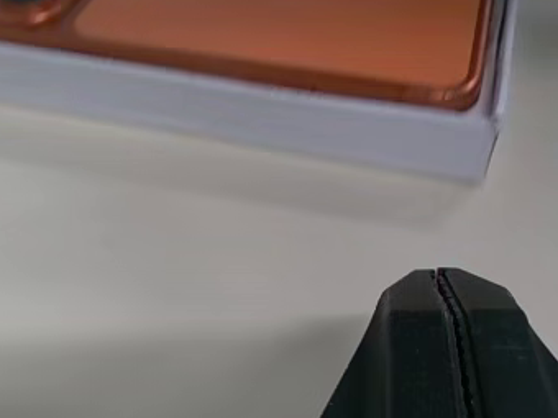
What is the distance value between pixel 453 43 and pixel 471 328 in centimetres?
11.5

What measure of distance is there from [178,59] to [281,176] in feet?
0.127

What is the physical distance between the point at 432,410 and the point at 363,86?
0.109m

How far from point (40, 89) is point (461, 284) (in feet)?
0.470

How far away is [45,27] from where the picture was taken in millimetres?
181

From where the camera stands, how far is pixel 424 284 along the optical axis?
0.083 meters

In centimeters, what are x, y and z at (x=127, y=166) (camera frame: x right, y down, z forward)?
(-3.8, -1.1, 17.1)

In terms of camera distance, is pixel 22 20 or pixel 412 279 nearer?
pixel 412 279

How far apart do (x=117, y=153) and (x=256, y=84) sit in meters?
0.041

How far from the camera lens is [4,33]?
0.183 meters

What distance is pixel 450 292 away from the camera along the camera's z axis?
8.0 centimetres

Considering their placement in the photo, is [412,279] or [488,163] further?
[488,163]

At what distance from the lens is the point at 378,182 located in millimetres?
163

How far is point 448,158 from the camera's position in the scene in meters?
0.159

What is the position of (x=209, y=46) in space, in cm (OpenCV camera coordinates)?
(-1.7, -4.1, 16.8)

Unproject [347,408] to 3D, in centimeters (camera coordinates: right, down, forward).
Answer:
(0.7, 2.1, 6.7)

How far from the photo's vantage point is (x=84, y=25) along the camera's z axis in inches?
7.06

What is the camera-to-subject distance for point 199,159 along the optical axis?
17.1 centimetres

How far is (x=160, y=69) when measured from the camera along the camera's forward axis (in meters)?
0.170

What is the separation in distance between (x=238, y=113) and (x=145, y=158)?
1.06 inches
